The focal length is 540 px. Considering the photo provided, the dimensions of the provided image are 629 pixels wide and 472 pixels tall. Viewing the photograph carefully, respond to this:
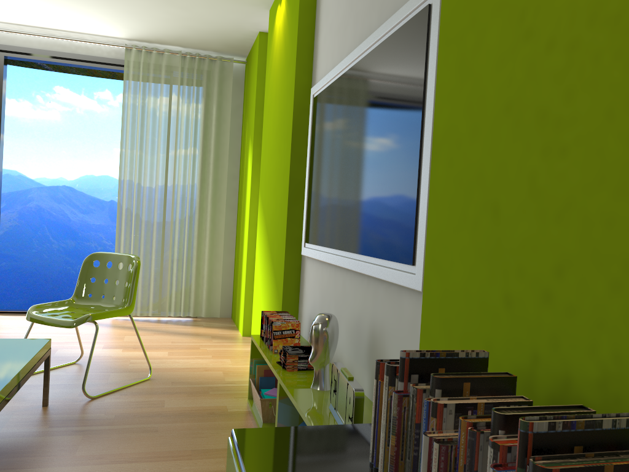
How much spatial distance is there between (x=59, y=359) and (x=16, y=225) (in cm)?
802

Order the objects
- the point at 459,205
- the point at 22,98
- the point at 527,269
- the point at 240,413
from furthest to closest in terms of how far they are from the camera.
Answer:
1. the point at 22,98
2. the point at 240,413
3. the point at 459,205
4. the point at 527,269

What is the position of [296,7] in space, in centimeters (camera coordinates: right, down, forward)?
(-10, -134, 320)

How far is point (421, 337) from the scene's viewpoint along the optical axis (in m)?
1.43

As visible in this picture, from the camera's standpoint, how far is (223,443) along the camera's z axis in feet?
8.13

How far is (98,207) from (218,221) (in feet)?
21.7

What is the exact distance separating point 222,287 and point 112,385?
239 centimetres

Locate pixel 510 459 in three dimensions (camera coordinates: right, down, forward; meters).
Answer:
(0.23, 0.26, 0.64)

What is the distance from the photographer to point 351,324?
228 centimetres

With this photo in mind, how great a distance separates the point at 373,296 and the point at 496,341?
958 millimetres

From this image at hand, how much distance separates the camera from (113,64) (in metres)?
5.25

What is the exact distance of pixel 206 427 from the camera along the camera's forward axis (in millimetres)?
2653

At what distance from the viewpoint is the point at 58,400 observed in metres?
2.90

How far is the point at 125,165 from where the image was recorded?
5186mm

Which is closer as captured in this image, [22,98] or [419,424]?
[419,424]

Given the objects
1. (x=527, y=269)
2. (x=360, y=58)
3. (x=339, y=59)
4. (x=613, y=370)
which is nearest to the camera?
(x=613, y=370)

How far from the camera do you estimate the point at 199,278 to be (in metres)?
5.40

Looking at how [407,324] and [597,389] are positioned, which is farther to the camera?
[407,324]

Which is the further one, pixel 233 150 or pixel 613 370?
pixel 233 150

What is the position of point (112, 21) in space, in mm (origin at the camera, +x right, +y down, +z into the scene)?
(-1729, -1828, 4652)

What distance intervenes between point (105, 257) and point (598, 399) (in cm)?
321

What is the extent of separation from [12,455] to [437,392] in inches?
83.0

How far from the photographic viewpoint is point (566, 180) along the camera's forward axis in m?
0.93
